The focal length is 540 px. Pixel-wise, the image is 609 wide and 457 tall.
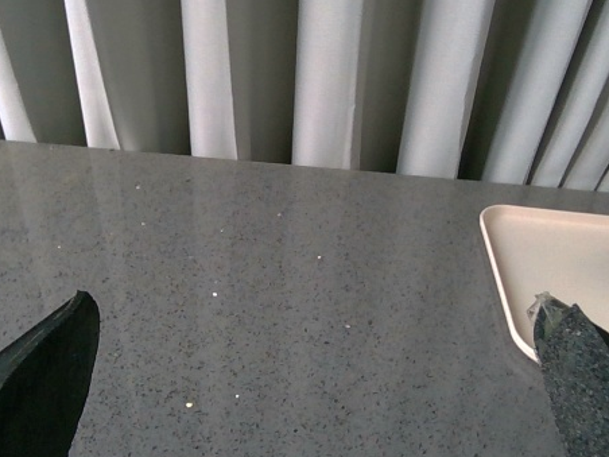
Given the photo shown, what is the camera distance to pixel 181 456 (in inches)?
13.17

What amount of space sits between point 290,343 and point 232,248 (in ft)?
0.431

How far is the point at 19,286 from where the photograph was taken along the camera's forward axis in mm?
450

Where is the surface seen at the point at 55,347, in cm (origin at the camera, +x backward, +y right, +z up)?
(-8.1, -3.8, -1.8)

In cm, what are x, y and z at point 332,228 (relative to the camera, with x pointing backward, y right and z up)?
(-55.6, 2.7, 0.0)

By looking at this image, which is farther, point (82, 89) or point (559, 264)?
point (82, 89)

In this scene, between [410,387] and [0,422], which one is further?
[410,387]

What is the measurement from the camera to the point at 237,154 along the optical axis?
662 mm

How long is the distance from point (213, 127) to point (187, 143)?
0.252ft

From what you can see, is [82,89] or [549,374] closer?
[549,374]

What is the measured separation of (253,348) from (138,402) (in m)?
0.093

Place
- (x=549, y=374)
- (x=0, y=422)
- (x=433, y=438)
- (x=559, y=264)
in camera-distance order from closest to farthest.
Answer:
(x=0, y=422) → (x=549, y=374) → (x=433, y=438) → (x=559, y=264)

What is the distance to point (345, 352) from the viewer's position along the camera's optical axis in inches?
16.39

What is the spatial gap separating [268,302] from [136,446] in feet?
0.522

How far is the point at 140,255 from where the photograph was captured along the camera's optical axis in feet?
1.633

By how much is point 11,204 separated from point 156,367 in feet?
0.975

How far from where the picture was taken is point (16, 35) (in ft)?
1.925

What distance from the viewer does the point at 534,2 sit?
1.797 feet

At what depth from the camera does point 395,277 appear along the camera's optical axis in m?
0.498

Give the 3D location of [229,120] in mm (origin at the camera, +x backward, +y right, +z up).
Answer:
(-632, -90, 129)

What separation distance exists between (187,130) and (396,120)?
26.7 centimetres

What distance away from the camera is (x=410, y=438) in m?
0.361

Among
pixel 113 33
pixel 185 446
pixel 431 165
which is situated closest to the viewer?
pixel 185 446
